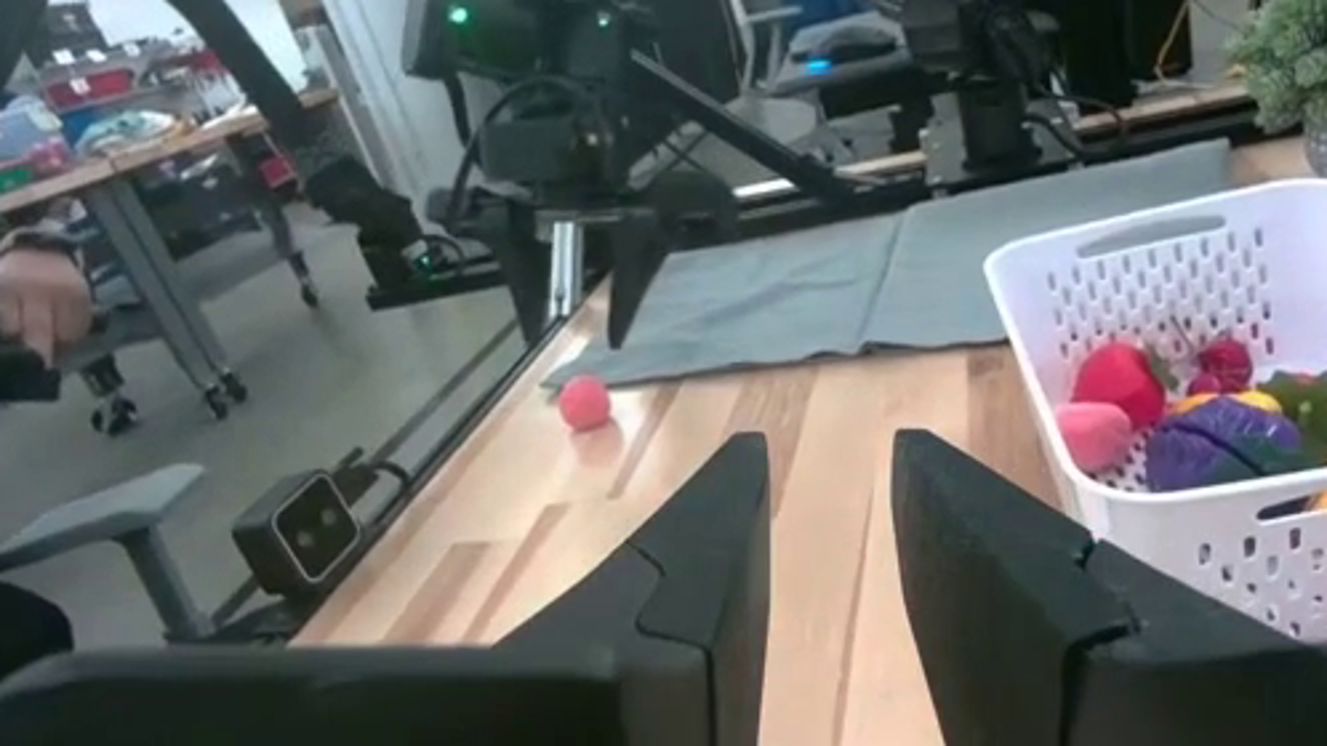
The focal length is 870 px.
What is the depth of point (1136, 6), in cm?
102.3
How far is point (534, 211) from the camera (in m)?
0.512
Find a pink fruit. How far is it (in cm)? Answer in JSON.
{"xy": [1099, 432], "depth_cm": 34.9}
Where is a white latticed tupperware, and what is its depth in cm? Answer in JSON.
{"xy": [1293, 265], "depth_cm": 36.9}
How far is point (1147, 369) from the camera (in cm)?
36.5
